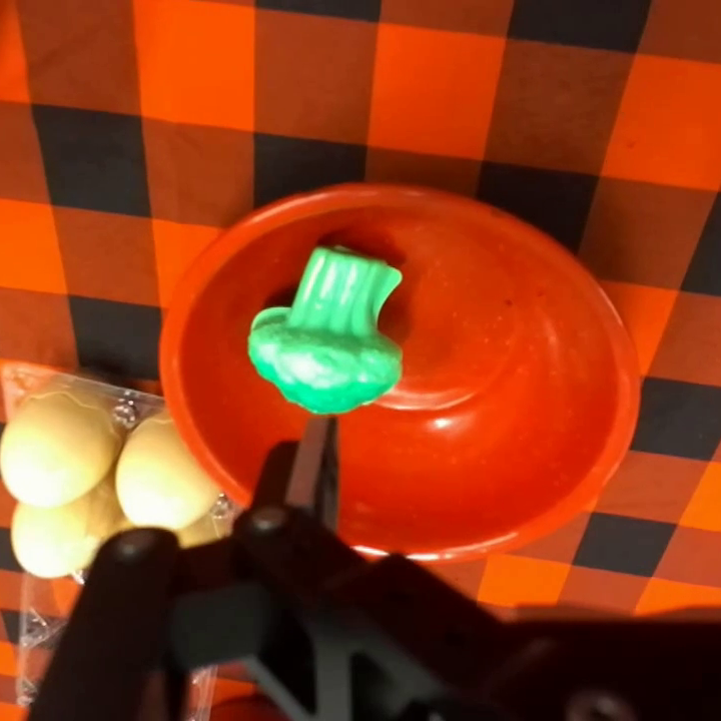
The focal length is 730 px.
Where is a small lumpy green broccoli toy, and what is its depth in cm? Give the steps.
Location: (323, 356)
Opposite edges: (284, 397), (396, 269)
Span in pixels = sqrt((396 - 284)^2 + (397 - 269)^2) = 170 px
Real span ≈ 6.0 cm
Distance from the camera = focal length * real span / span in pixels = 730 * 6.0 / 170 = 25.8 cm
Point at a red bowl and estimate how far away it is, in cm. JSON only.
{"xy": [484, 452], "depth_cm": 30.1}
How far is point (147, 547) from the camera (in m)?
0.105
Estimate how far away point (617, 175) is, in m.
0.251
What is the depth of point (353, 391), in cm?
25.7
